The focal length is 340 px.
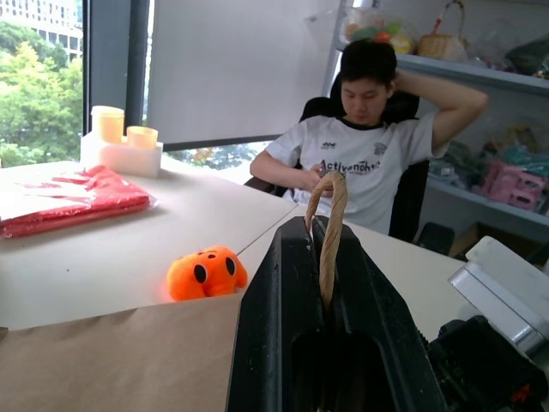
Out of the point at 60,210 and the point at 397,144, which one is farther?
the point at 397,144

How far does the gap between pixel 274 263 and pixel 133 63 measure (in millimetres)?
999

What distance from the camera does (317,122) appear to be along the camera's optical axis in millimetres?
1111

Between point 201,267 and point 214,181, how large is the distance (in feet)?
1.364

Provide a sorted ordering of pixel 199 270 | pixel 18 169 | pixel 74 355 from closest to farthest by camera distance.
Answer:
pixel 74 355
pixel 199 270
pixel 18 169

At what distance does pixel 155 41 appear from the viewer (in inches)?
36.42

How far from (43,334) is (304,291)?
30.9cm

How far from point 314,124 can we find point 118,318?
3.037 feet

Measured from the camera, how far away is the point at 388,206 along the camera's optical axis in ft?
3.577

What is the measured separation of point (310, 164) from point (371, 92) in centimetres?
28.5

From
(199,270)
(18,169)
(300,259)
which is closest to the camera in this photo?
(300,259)

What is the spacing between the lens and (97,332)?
0.299 meters

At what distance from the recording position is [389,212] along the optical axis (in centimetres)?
110.6

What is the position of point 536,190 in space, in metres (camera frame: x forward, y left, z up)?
(1.402, -1.095, 0.082)

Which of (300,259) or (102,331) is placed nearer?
(300,259)

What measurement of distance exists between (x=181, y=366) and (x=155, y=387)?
1.05 inches

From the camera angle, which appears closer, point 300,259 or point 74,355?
point 300,259

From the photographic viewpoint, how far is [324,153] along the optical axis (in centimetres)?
107.2

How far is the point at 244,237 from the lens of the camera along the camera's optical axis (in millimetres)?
545

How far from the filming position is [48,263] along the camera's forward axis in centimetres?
38.3

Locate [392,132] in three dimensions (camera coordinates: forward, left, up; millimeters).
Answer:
(1021, -360, 233)

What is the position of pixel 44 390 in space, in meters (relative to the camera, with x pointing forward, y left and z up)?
(0.241, 0.160, -0.126)

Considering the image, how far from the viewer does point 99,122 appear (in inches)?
25.32
